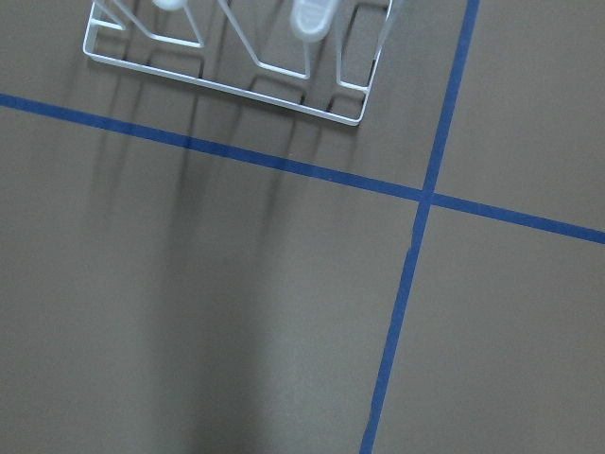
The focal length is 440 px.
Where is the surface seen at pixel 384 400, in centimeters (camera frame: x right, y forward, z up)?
(6.8, 36.6, -14.7)

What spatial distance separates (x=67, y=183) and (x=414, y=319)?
0.31 meters

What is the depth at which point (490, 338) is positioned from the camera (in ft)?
1.20

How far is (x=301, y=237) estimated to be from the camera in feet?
1.19

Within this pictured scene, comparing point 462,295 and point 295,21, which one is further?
point 462,295

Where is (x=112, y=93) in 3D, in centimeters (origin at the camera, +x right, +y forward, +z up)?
(-15.7, 35.7, 10.8)

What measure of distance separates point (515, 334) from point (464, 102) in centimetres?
19.7

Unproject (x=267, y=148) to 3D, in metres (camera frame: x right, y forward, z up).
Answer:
(-0.029, 0.360, 0.063)

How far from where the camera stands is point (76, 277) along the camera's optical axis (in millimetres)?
362

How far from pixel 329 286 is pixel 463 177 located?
14.3cm

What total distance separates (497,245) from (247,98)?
240mm

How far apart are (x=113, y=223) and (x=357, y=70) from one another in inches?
9.32

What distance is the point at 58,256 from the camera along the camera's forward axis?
361 millimetres

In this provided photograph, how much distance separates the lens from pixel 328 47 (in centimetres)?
35.7

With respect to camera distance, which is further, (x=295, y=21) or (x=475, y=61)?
(x=475, y=61)

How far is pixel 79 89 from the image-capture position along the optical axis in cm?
35.7

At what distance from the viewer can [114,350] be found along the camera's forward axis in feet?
1.19

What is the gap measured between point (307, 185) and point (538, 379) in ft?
0.83

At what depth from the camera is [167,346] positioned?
1.194 ft

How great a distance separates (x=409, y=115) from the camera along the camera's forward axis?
35.9cm

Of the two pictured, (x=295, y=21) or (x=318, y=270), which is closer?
(x=295, y=21)
